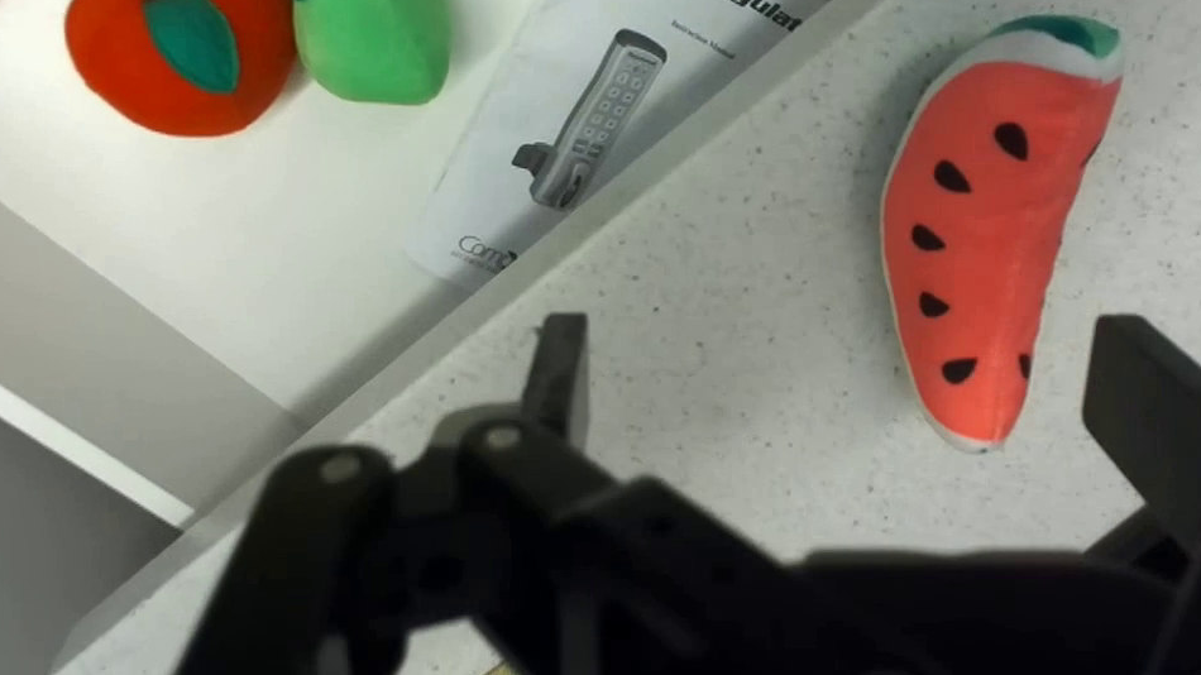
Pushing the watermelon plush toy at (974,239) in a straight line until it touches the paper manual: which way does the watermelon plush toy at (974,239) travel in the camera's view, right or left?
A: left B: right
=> A
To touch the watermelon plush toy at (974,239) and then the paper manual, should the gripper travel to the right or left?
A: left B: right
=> A
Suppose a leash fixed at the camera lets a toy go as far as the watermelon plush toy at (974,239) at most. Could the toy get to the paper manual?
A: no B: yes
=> A
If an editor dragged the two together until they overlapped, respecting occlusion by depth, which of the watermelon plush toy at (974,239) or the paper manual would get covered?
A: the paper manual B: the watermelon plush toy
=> A
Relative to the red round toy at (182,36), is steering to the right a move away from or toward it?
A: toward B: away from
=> B
